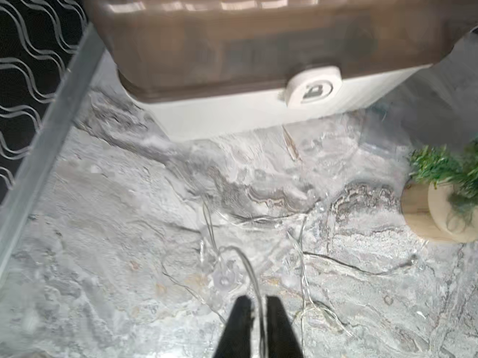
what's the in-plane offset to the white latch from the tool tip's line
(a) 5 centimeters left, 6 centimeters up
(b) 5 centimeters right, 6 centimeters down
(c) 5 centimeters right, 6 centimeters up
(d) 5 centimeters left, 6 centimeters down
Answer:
c
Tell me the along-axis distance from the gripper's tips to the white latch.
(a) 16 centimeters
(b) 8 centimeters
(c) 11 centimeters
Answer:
a
